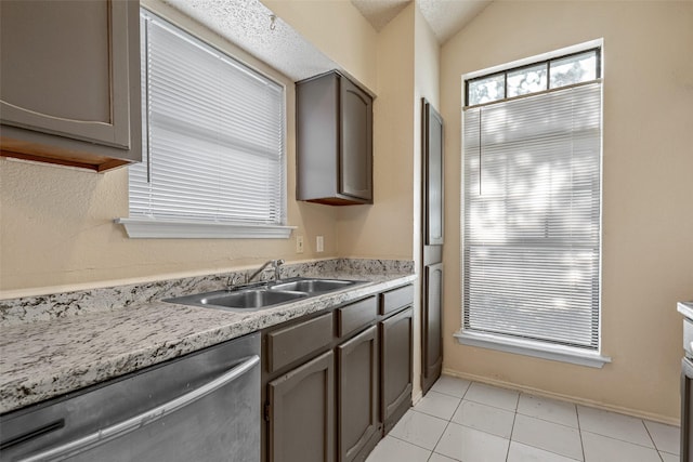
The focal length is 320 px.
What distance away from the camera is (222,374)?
987mm

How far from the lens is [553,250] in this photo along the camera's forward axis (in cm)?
253

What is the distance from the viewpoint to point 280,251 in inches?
85.6

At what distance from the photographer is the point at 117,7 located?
1019 millimetres

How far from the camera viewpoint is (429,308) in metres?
2.57

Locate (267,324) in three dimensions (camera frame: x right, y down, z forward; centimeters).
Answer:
(-28, 33, 114)

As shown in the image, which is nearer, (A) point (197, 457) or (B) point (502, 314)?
(A) point (197, 457)

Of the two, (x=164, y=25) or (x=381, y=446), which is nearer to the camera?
(x=164, y=25)

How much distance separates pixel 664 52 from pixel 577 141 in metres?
0.71

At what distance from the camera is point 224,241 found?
180 centimetres

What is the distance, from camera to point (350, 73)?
2.23m

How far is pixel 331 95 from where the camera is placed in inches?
85.7

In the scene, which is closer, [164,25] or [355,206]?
[164,25]

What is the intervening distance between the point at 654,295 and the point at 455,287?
133 cm

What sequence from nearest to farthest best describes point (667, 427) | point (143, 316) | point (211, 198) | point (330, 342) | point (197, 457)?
point (197, 457) < point (143, 316) < point (330, 342) < point (211, 198) < point (667, 427)

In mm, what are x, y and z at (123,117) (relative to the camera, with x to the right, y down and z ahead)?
(-715, -365, 1039)

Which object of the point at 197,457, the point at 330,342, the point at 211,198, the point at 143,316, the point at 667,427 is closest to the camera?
the point at 197,457

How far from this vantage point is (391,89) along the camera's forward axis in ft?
8.21

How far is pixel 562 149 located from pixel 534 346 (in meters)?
1.55

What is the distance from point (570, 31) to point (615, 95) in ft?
2.01

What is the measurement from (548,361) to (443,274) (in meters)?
1.03

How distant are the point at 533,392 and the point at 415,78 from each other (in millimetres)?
2617

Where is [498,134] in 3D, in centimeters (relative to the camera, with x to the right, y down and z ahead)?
(128, -81, 272)
